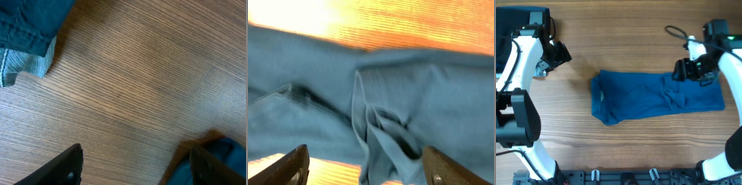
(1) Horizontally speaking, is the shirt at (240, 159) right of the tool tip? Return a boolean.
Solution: True
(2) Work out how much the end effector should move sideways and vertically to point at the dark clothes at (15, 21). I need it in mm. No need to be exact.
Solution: Left: 67 mm, then up: 68 mm.
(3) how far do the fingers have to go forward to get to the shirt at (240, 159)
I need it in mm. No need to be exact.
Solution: 88 mm.
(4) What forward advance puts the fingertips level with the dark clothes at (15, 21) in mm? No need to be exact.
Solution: 29 mm.
